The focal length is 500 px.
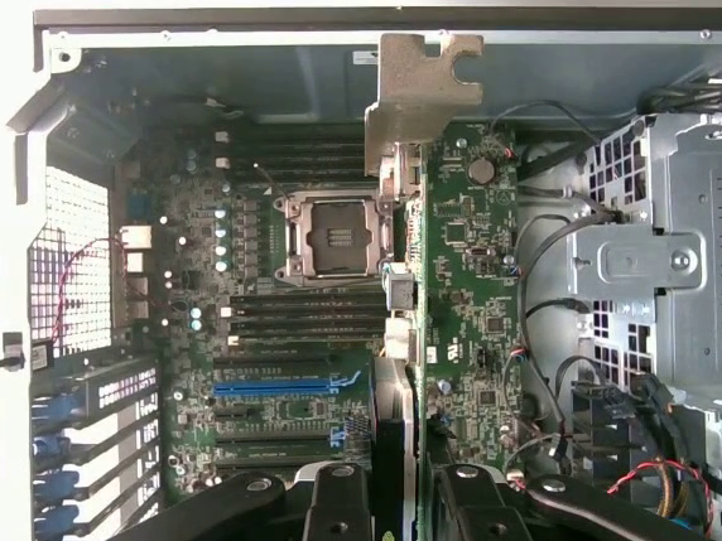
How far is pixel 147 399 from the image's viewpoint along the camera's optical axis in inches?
14.27

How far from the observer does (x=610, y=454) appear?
31.6 cm

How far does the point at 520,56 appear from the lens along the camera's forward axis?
10.90 inches

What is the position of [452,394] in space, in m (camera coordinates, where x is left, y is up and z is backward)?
(-0.073, -0.098, -0.390)

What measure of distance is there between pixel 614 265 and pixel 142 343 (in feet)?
1.121

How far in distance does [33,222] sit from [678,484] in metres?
0.407

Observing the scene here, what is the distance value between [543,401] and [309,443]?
0.191 metres

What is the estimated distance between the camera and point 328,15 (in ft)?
0.814

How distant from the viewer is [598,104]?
1.190 ft

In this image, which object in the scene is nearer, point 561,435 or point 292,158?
point 561,435

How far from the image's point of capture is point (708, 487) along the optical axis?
0.991 feet

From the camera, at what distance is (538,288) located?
0.403m

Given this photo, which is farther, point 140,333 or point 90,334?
point 140,333

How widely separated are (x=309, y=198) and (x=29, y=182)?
0.187 metres

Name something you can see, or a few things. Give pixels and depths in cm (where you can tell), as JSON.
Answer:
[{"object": "loose cables", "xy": [563, 304]}, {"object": "gpu", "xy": [396, 443], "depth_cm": 12.5}]

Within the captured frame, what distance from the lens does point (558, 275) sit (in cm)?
40.6

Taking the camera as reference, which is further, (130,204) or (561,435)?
(130,204)

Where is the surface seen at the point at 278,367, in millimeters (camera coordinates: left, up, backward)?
(64, -76, -389)
